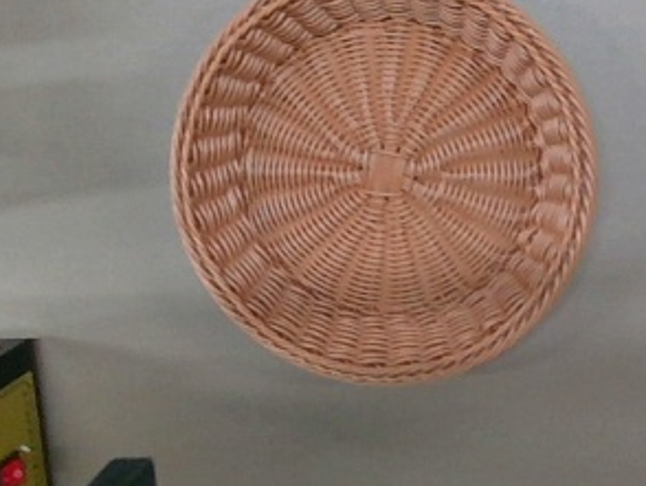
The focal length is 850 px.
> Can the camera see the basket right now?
yes
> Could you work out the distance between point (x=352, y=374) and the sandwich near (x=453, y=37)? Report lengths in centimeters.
no sandwich in this image
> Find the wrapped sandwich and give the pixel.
no wrapped sandwich in this image
